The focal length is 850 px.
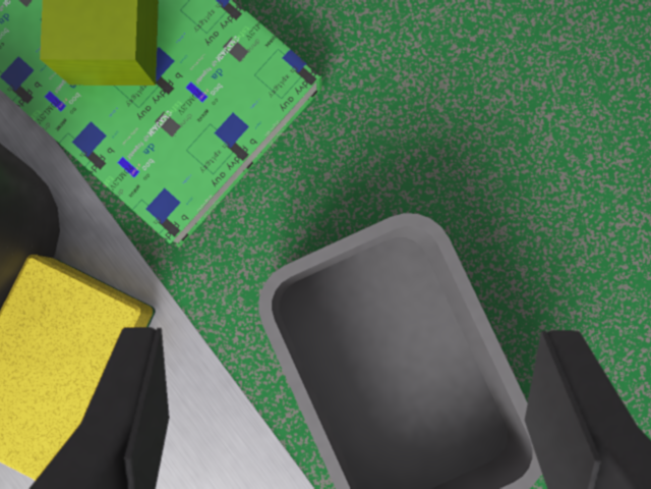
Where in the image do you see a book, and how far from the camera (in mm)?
[164,124], 452 mm

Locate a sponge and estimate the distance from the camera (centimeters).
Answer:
[41, 364], 42.9 centimeters

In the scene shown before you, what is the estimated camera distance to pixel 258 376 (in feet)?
1.532

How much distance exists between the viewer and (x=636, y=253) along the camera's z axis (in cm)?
47.0

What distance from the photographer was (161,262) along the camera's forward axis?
0.473 m

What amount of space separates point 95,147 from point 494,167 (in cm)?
21.9

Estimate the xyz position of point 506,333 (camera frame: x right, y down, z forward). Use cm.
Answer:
(9.9, 4.9, 46.7)

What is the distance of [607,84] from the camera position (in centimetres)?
47.8

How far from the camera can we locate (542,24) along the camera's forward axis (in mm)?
481

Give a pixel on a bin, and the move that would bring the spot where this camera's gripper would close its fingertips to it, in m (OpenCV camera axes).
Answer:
(398,364), offset (0.035, 0.042, 0.312)

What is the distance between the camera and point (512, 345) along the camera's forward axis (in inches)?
18.37

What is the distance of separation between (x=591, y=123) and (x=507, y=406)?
0.546 ft

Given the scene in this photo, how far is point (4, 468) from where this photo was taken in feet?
1.521

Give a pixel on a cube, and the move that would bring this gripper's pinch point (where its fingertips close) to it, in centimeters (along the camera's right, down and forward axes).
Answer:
(101,41), offset (-11.3, -12.2, 25.6)

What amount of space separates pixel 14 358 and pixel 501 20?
0.322 meters

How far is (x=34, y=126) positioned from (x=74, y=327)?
126 mm

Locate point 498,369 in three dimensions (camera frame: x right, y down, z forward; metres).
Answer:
(0.082, 0.059, 0.405)

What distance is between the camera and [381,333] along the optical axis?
465mm
